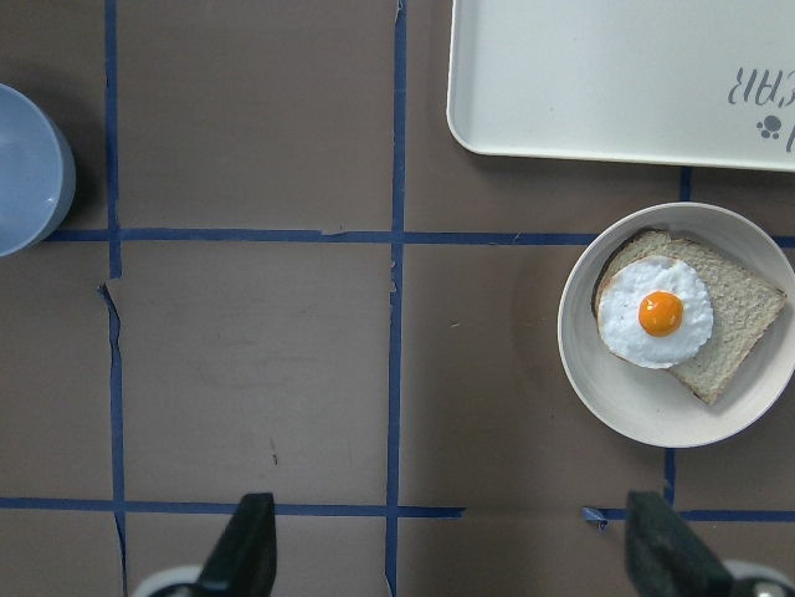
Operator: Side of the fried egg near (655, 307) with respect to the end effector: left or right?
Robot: Right, I think.
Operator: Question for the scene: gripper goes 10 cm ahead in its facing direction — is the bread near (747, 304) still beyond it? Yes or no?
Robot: yes
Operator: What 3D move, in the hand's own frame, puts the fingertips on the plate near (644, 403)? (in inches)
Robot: Move the gripper 7.5 in right, 2.6 in down and 12.8 in forward.
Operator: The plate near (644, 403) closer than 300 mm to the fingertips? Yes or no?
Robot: no
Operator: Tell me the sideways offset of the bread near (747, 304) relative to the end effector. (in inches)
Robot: It comes to 10.4 in right.
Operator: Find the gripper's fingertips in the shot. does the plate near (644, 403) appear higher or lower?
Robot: The plate near (644, 403) is higher in the shot.
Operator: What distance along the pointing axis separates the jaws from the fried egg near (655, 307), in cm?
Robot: 29.9 cm.
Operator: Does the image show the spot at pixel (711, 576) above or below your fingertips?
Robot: In the image, the spot at pixel (711, 576) is below the fingertips.
